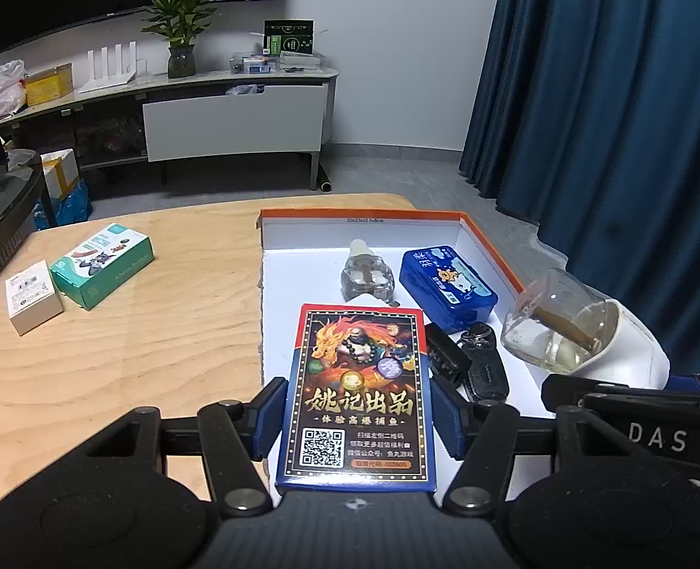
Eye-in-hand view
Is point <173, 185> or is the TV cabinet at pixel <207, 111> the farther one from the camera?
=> Point <173, 185>
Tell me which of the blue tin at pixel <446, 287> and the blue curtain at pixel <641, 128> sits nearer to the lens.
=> The blue tin
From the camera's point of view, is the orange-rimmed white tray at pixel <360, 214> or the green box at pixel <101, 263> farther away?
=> The orange-rimmed white tray
